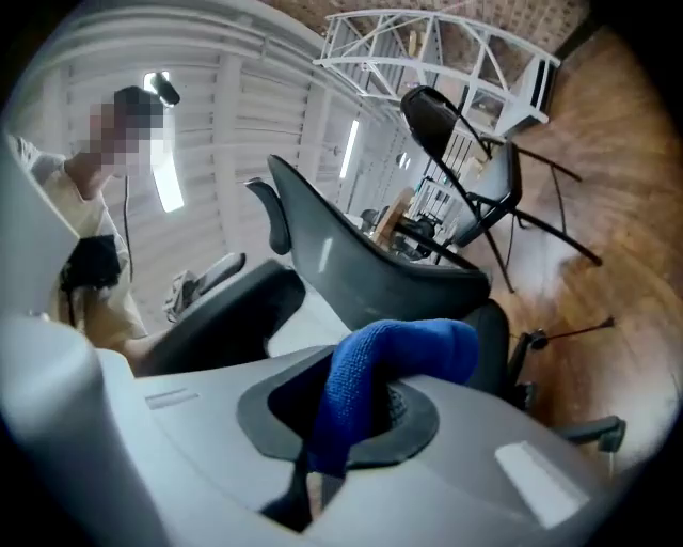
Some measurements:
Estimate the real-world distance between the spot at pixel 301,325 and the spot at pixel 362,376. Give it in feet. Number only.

15.3

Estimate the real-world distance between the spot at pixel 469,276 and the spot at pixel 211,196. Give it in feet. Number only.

8.5

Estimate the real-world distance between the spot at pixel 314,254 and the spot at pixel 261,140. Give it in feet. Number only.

8.2

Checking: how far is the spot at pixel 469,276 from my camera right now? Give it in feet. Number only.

0.6

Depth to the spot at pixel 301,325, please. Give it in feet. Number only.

14.2

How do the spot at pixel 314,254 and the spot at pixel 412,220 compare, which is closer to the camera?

spot at pixel 314,254

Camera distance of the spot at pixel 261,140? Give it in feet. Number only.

5.9

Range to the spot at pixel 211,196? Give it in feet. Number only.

5.5

